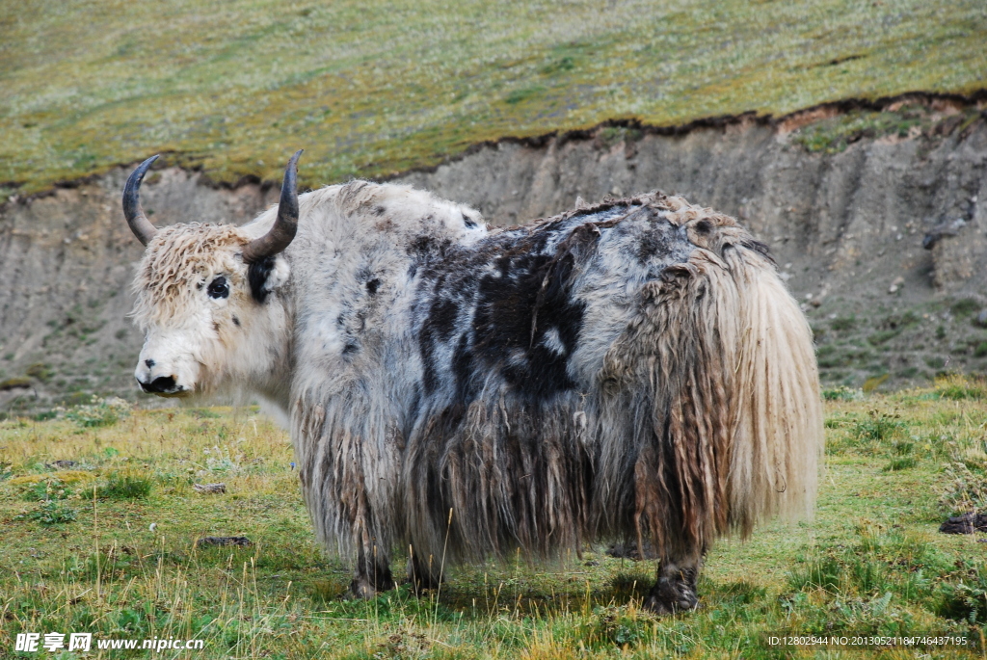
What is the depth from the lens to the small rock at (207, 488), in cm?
1525.0
